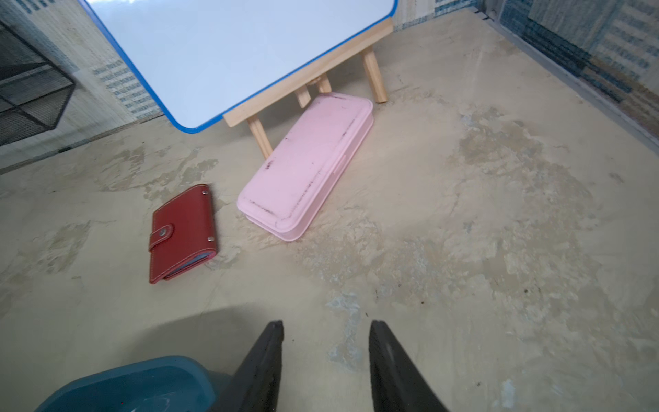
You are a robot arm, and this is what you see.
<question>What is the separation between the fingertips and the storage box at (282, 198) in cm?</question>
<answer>17.6</answer>
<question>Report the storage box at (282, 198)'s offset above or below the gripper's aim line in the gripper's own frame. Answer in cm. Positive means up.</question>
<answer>-2.1</answer>
